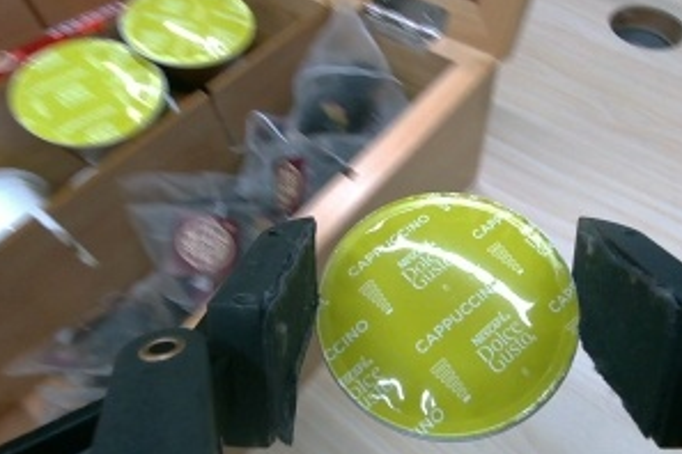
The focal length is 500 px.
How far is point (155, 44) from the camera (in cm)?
20.4
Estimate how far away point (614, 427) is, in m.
0.188
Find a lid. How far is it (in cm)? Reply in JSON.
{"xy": [446, 315], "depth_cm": 9.3}
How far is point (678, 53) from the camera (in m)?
0.315
